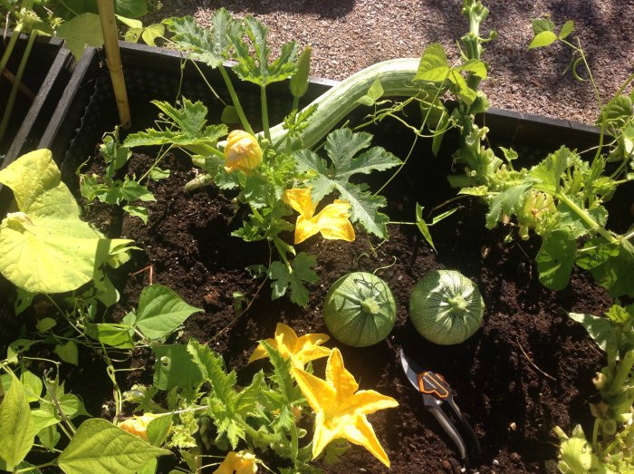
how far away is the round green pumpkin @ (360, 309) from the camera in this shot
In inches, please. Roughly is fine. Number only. 57
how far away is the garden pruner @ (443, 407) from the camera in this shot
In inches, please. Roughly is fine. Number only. 59
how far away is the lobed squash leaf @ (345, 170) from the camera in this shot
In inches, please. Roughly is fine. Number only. 56
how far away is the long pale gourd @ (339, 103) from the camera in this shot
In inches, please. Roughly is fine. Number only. 63
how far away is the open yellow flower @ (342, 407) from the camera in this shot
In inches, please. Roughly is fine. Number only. 49
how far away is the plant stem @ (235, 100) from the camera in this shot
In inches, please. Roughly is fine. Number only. 58
